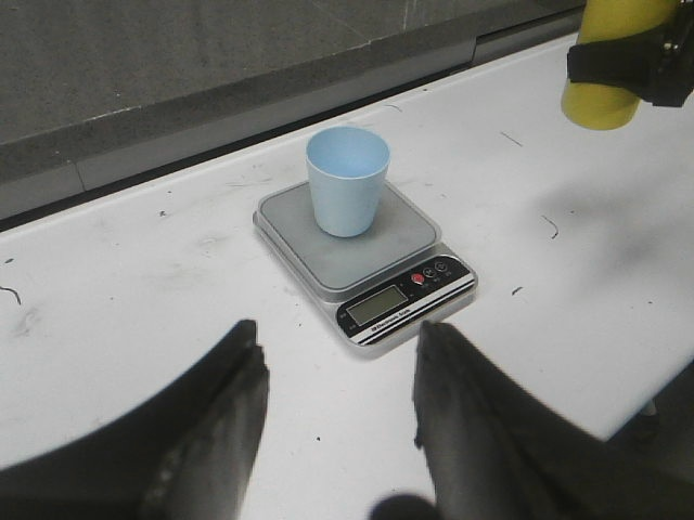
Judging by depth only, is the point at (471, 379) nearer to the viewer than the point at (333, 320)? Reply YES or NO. YES.
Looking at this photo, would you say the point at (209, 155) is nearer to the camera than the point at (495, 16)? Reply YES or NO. YES.
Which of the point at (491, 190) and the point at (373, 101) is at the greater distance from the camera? The point at (373, 101).
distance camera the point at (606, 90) 43.3 cm.
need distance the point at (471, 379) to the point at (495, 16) 80.7 cm.
